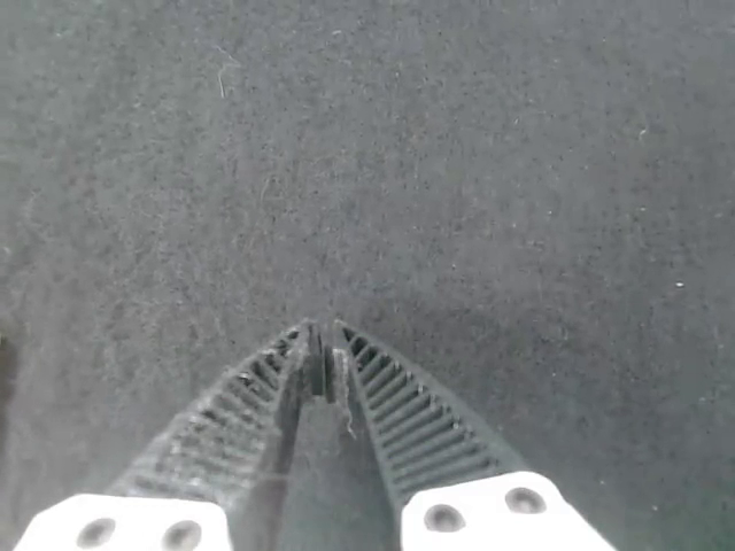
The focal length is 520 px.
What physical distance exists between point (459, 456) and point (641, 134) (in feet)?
0.400

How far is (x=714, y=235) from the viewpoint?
15.3 cm

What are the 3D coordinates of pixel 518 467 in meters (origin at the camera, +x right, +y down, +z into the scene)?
(0.025, 0.032, 0.083)

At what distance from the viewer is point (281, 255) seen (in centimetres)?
14.8

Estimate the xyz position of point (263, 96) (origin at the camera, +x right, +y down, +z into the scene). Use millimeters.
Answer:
(-29, -51, 156)

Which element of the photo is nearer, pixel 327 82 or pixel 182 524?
pixel 182 524

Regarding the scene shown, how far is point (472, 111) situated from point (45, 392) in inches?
5.66

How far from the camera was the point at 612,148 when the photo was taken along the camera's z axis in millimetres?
157

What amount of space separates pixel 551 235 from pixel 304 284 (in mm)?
73

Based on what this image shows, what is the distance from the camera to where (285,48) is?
6.26 inches

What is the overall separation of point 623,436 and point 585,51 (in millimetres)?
114

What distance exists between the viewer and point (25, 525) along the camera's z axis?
0.134m

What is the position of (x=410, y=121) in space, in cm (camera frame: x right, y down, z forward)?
(1.5, -4.4, 15.6)

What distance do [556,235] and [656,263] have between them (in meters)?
0.030

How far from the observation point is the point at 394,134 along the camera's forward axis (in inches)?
6.11

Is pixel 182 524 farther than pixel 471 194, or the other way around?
pixel 471 194

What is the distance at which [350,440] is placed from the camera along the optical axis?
14.0cm

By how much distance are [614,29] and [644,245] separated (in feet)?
0.227

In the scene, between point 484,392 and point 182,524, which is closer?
point 182,524

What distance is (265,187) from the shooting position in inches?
5.95

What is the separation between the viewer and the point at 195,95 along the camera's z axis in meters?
0.155
